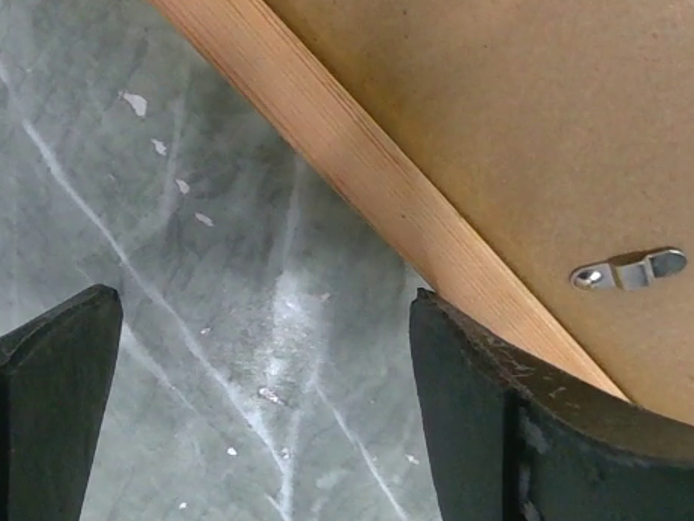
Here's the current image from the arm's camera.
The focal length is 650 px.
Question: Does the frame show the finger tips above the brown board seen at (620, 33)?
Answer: No.

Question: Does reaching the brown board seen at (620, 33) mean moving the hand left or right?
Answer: Right for the brown board seen at (620, 33).

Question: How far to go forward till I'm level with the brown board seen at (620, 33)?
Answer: Roughly 1.4 in.

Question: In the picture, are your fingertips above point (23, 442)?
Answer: Yes.

